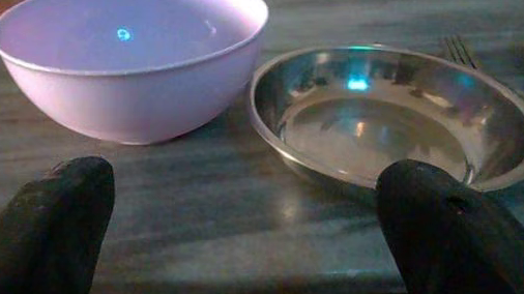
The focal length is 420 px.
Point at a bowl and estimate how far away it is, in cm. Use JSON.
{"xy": [128, 53], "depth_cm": 28.2}
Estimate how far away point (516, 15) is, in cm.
39.8
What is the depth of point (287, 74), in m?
0.254
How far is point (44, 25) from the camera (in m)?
0.249
